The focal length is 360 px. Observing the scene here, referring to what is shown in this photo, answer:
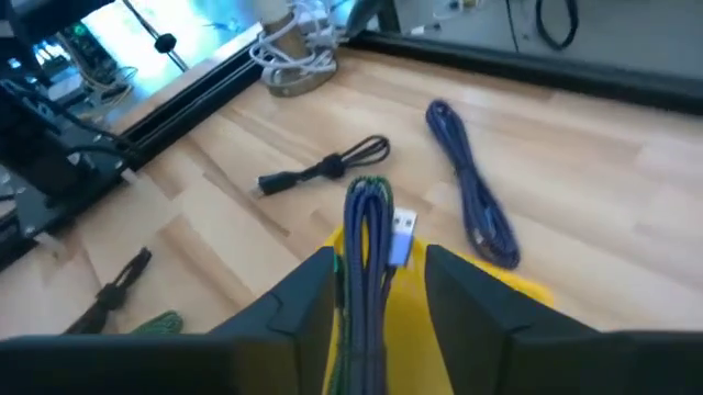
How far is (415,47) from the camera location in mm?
392

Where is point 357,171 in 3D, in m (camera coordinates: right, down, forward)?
(0.007, -0.025, 0.315)

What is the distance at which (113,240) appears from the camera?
35.7 centimetres

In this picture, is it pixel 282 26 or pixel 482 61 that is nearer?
pixel 482 61

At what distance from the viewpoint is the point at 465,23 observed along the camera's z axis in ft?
6.266

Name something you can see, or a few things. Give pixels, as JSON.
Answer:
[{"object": "silver USB plug", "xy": [403, 224]}]

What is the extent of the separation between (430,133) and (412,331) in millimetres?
179

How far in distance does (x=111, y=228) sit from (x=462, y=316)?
401mm

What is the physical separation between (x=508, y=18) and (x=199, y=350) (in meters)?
2.179

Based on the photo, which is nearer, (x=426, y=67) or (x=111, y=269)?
(x=111, y=269)

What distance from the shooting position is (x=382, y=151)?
0.324m

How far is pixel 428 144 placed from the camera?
310mm

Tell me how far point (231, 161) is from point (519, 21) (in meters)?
1.852

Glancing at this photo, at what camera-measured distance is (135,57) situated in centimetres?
342.0

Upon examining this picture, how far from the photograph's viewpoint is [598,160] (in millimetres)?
250

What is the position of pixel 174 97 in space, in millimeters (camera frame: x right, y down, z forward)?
(-241, -141, 485)

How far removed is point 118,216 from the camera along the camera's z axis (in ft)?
1.252

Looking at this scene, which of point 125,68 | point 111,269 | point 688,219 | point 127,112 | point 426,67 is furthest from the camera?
point 125,68
